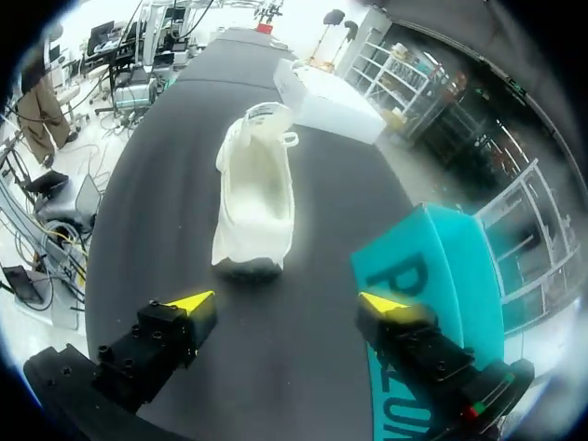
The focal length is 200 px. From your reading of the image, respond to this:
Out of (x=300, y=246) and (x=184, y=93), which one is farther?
(x=184, y=93)

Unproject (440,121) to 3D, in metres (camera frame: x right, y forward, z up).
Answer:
(2.858, 2.677, 1.935)

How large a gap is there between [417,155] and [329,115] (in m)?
3.800

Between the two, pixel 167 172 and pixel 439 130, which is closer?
pixel 167 172

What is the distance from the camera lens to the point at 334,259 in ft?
0.981

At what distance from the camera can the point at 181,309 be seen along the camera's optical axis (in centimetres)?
7.2

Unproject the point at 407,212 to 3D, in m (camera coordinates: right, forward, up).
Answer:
(0.302, 0.461, 0.024)

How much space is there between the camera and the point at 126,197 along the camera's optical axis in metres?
0.219

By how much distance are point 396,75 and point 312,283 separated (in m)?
4.119

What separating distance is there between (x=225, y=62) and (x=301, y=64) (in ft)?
1.269

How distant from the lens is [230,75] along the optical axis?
551mm

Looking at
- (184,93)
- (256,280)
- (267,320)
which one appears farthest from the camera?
(184,93)

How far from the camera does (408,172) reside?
2.531 metres

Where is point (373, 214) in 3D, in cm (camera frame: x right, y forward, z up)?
(16.7, 39.3, 1.2)

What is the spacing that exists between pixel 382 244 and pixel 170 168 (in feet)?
1.146

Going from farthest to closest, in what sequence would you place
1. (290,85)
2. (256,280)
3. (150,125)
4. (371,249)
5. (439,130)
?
(439,130) > (290,85) > (150,125) > (371,249) > (256,280)

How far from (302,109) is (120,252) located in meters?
0.484

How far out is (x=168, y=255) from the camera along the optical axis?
0.210m

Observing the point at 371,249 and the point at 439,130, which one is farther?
the point at 439,130

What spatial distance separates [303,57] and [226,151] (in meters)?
4.873

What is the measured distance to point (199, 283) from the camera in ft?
0.688

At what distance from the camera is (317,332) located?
23.0 cm

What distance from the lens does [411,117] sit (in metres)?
2.658
